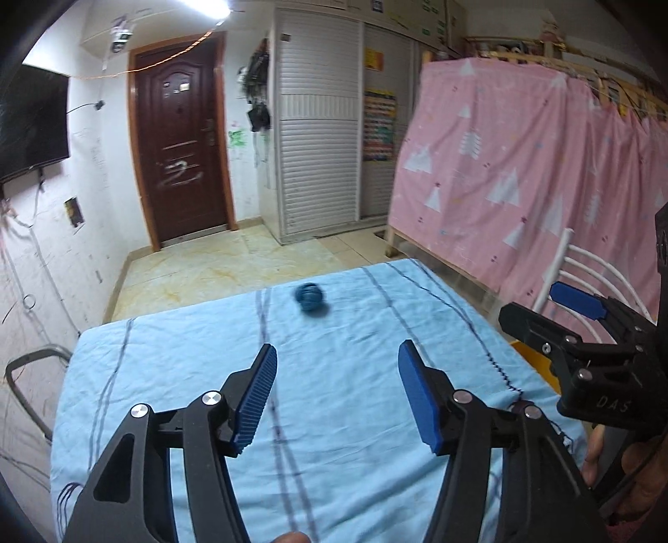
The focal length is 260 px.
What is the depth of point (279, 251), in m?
2.02
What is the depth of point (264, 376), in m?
0.10
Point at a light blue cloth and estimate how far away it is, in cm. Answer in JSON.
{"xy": [370, 478], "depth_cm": 15.5}
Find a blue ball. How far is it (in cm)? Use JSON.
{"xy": [309, 296], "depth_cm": 31.0}
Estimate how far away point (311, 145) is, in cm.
174.0
